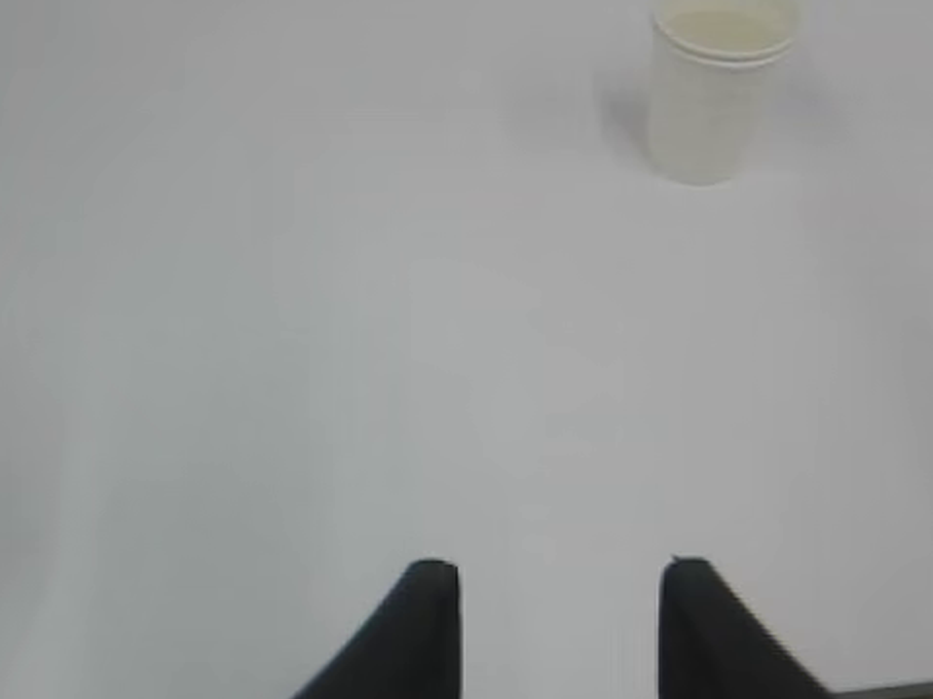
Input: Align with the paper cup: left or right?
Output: Right, I think.
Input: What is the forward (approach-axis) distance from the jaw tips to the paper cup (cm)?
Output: Roughly 41.4 centimetres.
